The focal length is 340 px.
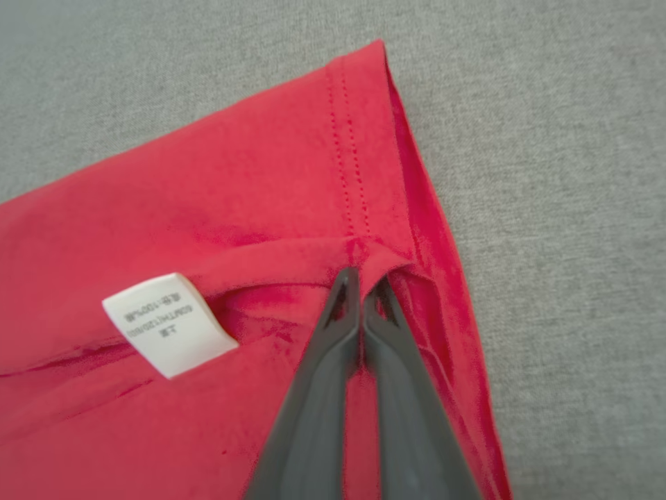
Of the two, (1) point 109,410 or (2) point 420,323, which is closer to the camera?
(2) point 420,323

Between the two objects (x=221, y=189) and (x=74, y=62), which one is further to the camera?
(x=74, y=62)

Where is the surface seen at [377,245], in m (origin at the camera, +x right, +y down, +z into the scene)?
(0.013, -0.001, 0.100)

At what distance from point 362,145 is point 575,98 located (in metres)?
0.076

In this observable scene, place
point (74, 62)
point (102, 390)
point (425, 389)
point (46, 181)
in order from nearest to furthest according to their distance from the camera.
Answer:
point (425, 389) < point (102, 390) < point (46, 181) < point (74, 62)

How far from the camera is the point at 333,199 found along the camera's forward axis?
0.108 metres

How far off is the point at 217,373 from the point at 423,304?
68mm

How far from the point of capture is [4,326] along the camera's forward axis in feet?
0.424

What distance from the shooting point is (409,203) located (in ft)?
0.350

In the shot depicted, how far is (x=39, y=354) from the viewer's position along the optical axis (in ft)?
0.394

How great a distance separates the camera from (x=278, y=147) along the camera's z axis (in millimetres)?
114

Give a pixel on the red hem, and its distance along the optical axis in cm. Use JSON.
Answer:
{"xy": [365, 264], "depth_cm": 9.6}

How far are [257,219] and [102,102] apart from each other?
12.2 cm

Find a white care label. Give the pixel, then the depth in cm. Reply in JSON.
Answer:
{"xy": [166, 322], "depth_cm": 9.8}

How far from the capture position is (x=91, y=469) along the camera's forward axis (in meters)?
0.116

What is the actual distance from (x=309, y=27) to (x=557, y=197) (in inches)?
4.82

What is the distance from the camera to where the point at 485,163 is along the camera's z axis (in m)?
0.112

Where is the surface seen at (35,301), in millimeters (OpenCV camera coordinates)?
(-112, 19, 130)

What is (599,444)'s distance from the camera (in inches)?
3.42
